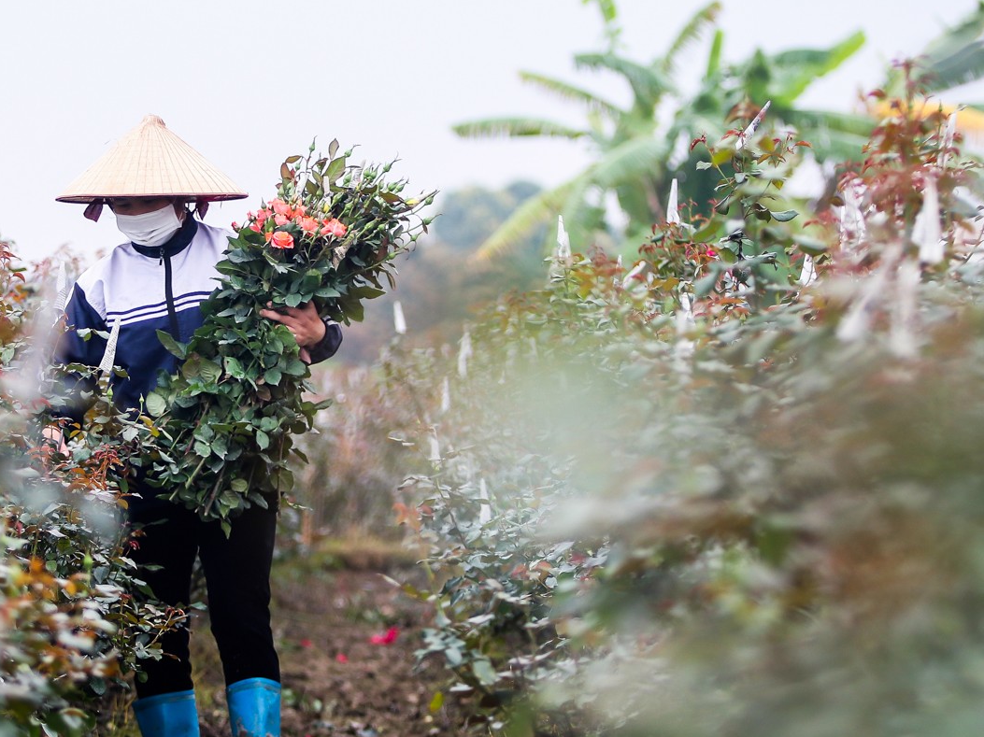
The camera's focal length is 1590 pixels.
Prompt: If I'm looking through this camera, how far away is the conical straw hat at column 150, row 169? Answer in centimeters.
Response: The depth is 355.5 cm.

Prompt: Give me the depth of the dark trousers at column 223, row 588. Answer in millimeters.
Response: About 3394 mm from the camera.

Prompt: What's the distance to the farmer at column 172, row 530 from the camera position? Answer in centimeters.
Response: Approximately 345.1 cm.

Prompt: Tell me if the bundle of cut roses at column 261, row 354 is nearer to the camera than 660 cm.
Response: yes

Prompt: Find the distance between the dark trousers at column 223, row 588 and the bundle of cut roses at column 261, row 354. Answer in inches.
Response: Best guess: 20.0 in.

